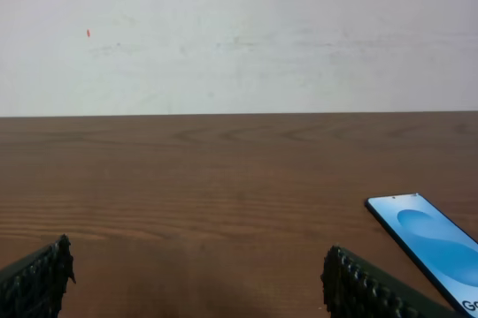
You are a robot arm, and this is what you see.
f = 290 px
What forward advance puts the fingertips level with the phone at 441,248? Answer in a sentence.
The axial distance from the jaws to the phone at 441,248 is 6.1 in.

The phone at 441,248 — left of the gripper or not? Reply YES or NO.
NO

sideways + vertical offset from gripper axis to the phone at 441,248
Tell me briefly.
Move the gripper 9.9 in right and 5.6 in down.

